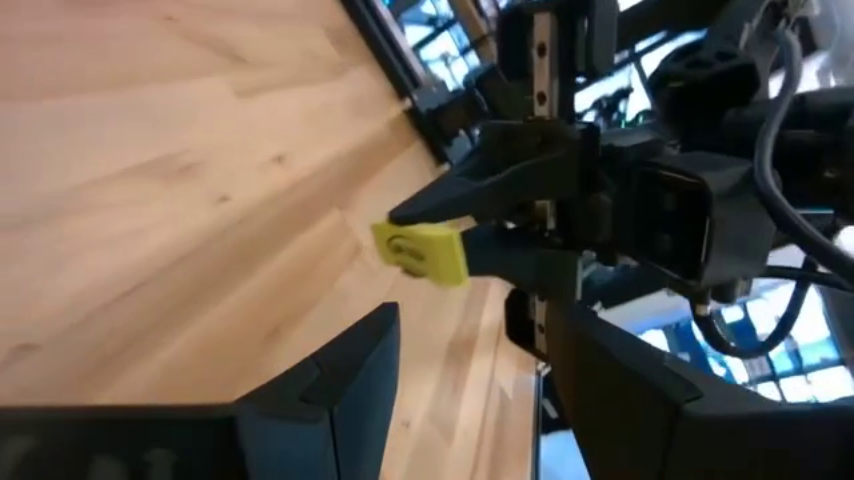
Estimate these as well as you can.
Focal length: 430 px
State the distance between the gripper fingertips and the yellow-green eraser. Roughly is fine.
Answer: Close to 63 mm.
